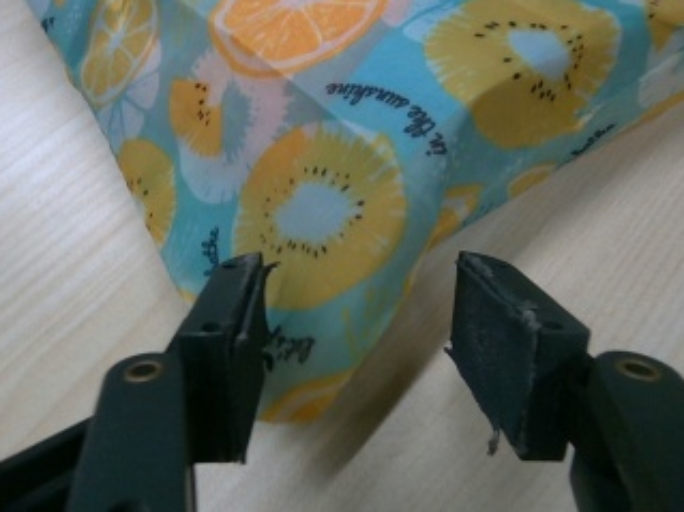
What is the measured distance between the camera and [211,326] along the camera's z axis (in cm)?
7.2

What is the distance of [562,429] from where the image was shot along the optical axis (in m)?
0.072

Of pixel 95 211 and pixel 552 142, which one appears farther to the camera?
pixel 95 211

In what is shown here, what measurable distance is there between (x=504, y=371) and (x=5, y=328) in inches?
5.99

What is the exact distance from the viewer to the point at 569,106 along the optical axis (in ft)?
0.404

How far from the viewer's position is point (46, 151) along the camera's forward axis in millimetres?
190

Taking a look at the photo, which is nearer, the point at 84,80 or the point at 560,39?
the point at 560,39

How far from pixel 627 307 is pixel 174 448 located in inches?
4.75

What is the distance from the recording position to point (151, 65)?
155mm

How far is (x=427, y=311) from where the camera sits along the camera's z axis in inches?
5.23

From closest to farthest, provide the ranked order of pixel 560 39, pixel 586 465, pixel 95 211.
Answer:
pixel 586 465 → pixel 560 39 → pixel 95 211

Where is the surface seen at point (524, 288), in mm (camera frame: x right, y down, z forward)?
(32, 6, 83)

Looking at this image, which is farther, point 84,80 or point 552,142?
point 84,80

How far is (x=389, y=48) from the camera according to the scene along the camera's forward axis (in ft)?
0.373

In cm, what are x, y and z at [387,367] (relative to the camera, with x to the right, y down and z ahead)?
(1.2, 3.0, 12.6)

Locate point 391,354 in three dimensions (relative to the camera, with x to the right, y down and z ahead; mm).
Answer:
(13, 27, 128)

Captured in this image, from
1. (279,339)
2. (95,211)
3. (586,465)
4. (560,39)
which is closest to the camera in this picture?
(586,465)

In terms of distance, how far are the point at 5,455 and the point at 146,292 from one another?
5.8 centimetres

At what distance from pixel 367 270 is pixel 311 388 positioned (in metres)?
0.027

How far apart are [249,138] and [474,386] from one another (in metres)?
0.074

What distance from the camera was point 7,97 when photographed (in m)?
0.215

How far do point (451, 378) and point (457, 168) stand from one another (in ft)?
0.176

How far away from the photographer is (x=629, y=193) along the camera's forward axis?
0.475ft
